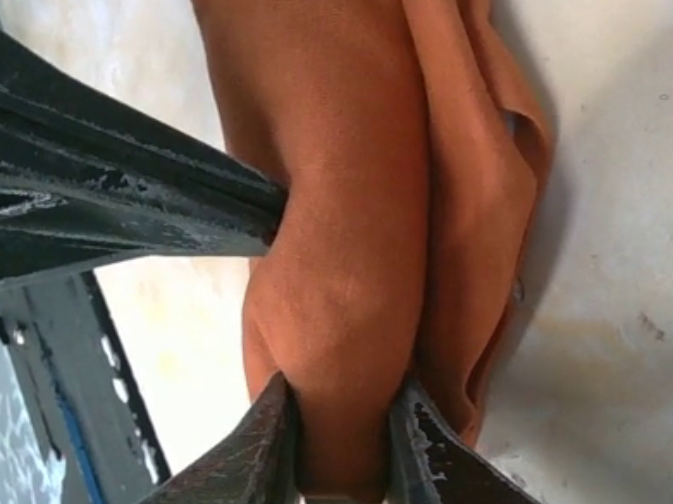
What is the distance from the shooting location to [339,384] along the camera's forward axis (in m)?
0.12

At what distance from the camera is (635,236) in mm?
114

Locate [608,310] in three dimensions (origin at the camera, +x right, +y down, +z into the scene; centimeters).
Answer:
(4.4, 1.0, 11.9)

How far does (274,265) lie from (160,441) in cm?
16.4

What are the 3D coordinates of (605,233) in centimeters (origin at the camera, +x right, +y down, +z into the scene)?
(4.3, -0.3, 11.8)

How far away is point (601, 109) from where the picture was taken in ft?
0.38

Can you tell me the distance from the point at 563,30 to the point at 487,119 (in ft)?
0.06

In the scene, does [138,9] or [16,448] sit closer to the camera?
[138,9]

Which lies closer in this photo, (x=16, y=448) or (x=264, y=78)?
(x=264, y=78)

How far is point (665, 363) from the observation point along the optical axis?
11.2 cm

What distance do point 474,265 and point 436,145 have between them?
0.02 m

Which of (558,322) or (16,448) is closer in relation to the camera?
(558,322)

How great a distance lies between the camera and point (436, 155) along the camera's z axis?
0.427 feet

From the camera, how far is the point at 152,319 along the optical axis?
26.3cm

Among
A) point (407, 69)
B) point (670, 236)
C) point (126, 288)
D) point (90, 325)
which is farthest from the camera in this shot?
point (90, 325)

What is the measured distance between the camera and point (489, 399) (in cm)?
14.2

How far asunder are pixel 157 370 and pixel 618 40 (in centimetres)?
20.0

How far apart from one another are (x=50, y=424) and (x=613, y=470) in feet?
0.96

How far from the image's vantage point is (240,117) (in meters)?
0.14

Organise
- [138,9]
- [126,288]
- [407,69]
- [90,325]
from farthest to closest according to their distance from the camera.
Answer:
1. [90,325]
2. [126,288]
3. [138,9]
4. [407,69]

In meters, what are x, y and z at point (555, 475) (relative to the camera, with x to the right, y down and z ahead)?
(0.040, 0.040, 0.131)

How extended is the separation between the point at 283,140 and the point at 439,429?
0.06 meters

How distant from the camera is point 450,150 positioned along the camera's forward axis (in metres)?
0.13
